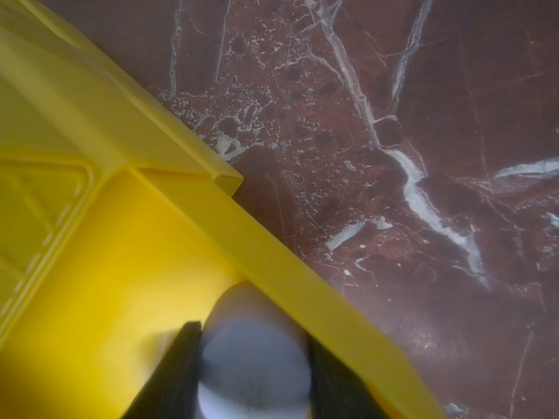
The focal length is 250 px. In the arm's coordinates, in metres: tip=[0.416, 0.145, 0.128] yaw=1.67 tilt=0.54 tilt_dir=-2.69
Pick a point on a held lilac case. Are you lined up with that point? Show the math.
Held lilac case: at (255, 371)
Where the gripper would land: (253, 334)
Gap right in the image ≈ 0.004 m
Gap up in the image ≈ -0.001 m
Image right, in the arm's axes = (cos(yaw), sin(yaw)) = (cos(1.67), sin(1.67)) = (-0.099, 0.995)
Image up, in the arm's axes = (-sin(yaw), cos(yaw)) = (-0.995, -0.099)
Move = gap right * image right + gap up * image up = 0.004 * (-0.099, 0.995) + (-0.001) * (-0.995, -0.099) = (0.001, 0.004) m
Target = tip + move = (0.416, 0.145) + (0.001, 0.004) = (0.417, 0.149) m
Distance to move = sqrt(0.001^2 + 0.004^2) = 0.004 m
Lined up (within 0.02 m)? 0.004 < 0.02, so yes
